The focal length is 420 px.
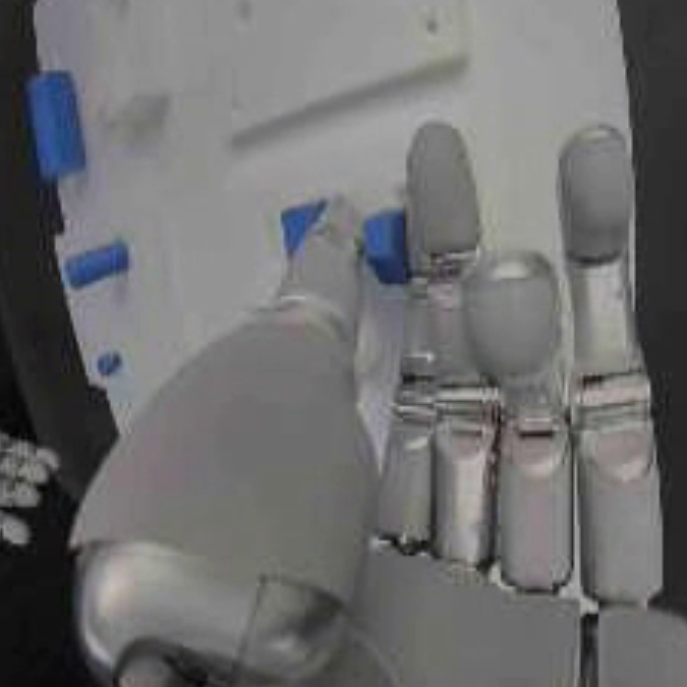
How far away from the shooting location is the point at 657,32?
0.095m

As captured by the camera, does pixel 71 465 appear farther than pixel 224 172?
Yes

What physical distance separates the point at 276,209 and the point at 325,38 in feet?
0.209

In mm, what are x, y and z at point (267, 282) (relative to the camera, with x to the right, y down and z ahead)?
(-36, -23, 198)

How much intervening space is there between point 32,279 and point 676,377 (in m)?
0.584

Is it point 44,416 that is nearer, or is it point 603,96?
point 603,96

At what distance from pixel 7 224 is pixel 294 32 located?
51.2 centimetres

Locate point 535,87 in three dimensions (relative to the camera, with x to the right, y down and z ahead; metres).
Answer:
(0.063, -0.067, 0.118)

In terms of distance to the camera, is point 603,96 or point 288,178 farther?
point 288,178

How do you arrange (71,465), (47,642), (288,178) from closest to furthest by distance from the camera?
(288,178) → (71,465) → (47,642)

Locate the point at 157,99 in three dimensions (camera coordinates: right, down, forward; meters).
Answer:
(-0.103, -0.105, 0.202)

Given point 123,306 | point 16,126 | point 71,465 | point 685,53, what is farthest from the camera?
point 71,465

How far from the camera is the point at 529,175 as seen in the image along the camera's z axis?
0.128m

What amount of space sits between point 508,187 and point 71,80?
0.990ft

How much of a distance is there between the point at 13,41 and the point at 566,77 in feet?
1.642

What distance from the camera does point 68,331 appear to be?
0.389 m

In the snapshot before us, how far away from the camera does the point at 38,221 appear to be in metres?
0.367

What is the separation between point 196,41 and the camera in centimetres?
18.0

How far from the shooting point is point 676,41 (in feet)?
0.305

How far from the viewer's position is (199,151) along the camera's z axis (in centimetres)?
20.0

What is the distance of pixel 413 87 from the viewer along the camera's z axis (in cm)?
13.9

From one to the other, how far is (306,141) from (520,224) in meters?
0.090

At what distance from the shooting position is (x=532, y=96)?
120mm
